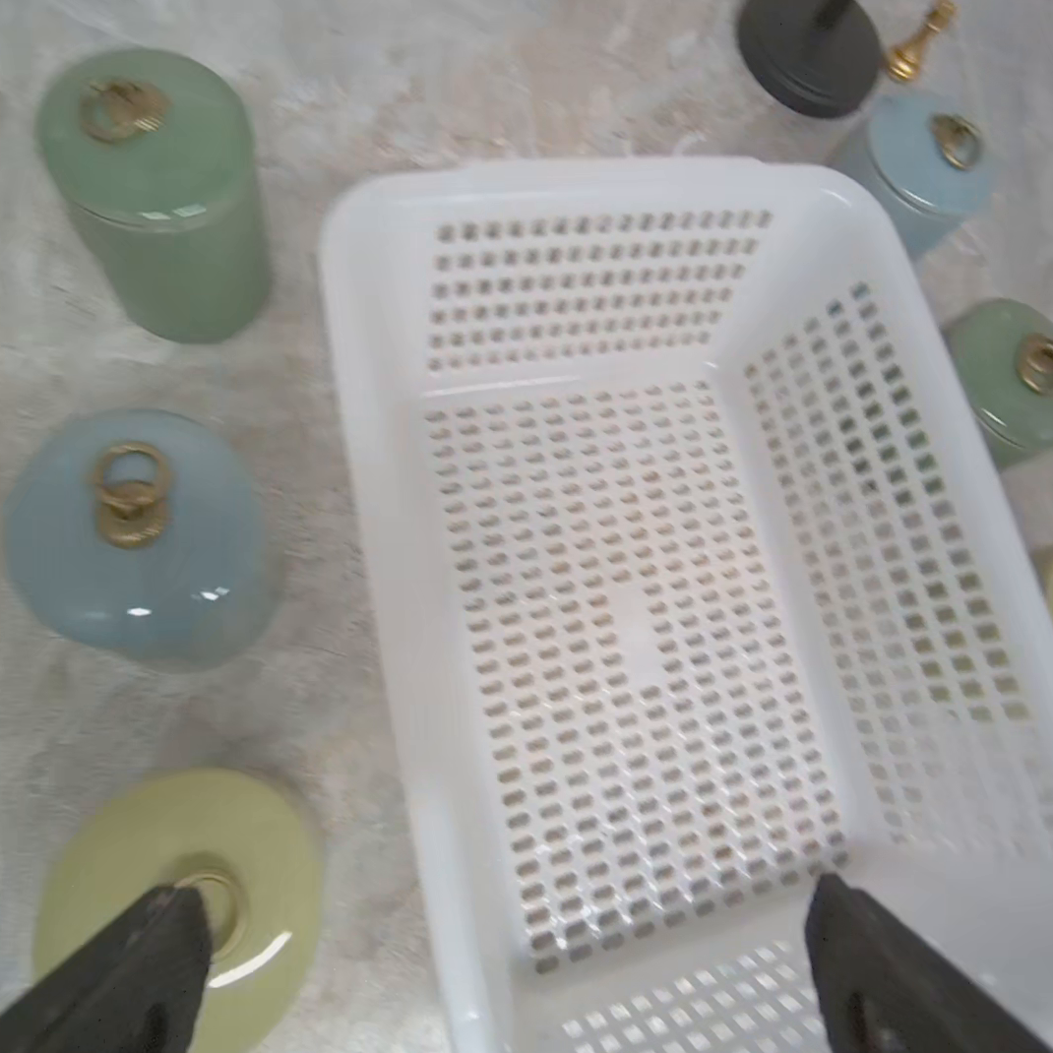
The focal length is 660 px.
1. which way does the blue-grey canister at (x=913, y=153) need to move to get to the green canister at (x=146, y=136)? left or right?
Left
2. Left or right: which way does the white perforated basket at (x=729, y=682) travel to reach the blue-grey canister at (x=913, y=153) in this shot?
Right
3. From the camera's view, to reach the tea canister at (x=139, y=567), which way must the white perforated basket at (x=729, y=682) travel horizontally?
Left
4. In this photo, which way must the green canister at (x=146, y=136) travel vertically to reach the tea canister at (x=139, y=567): up or down?
Down
